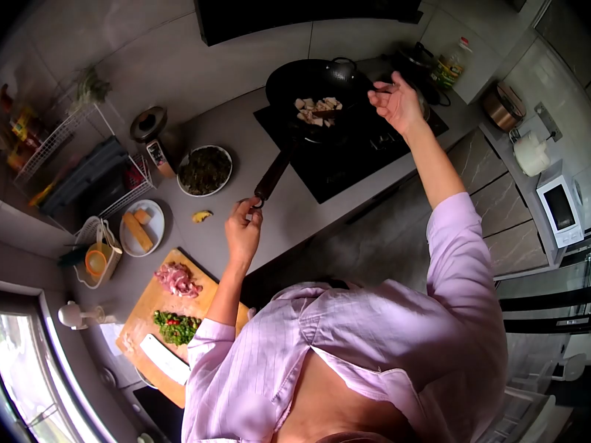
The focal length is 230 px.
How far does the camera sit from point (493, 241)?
1.106 meters

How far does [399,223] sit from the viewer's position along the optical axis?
1.603m

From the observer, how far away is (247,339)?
0.267m

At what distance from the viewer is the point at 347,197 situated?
657 millimetres

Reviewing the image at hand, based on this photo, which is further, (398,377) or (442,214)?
(442,214)

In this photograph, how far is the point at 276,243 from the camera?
0.596m

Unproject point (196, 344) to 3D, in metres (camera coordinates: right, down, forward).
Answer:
(-0.179, 0.222, 0.340)

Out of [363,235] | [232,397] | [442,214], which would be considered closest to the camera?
[232,397]

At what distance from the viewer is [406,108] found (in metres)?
0.327

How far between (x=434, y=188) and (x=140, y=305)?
2.445 ft

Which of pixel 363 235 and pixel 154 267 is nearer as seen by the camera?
pixel 154 267

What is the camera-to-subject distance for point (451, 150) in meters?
1.099

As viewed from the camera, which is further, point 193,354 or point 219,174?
point 219,174

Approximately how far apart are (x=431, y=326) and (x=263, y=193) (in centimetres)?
37.5

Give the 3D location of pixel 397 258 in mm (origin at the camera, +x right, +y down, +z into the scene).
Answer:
(712, 257, 1472)

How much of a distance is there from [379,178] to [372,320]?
55.6 cm

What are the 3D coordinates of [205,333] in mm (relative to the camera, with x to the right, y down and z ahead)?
(-164, 203, 353)

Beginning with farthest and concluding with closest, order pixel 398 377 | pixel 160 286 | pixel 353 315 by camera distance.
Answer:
1. pixel 160 286
2. pixel 353 315
3. pixel 398 377

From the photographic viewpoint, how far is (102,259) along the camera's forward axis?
0.467m

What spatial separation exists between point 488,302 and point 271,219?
0.529m

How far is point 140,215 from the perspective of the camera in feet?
1.827

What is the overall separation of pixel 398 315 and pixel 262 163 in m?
0.564

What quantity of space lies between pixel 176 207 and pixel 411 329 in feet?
2.144
